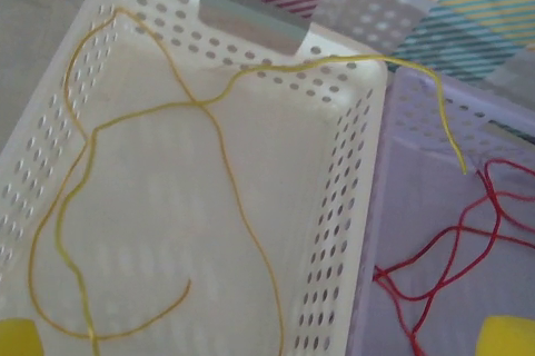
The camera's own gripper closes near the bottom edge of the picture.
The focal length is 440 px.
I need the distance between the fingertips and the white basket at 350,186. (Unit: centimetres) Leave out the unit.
21.7
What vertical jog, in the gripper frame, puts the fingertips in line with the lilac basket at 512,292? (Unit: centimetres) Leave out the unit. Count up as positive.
-18.1
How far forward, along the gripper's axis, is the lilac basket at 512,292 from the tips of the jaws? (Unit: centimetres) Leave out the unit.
22.3
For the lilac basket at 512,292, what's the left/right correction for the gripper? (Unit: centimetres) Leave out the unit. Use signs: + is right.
+22.2
